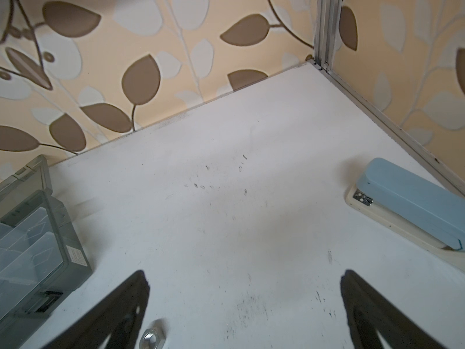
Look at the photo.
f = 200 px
(1) To make the blue stapler near column 442, row 224 bump the silver nut near column 153, row 335 by a sideways shove, should the shove go leftward or rightward, as the camera sees it?
Solution: leftward
(2) If a person has spotted the blue stapler near column 442, row 224, is looking rightward in the picture the right advice for finding the silver nut near column 153, row 335?
Solution: no
(3) If you rotated this photo by 180 degrees, would the blue stapler near column 442, row 224 be the lower of the two, compared with the silver nut near column 153, row 335?
Solution: yes
